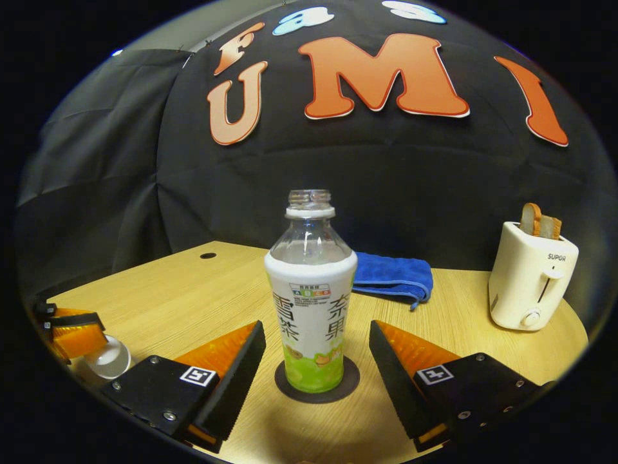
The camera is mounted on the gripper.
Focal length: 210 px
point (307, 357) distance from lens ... 124mm.
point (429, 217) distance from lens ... 349mm.
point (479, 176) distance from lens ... 265mm.
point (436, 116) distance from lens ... 262mm.
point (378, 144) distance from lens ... 341mm.
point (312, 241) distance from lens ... 110mm.
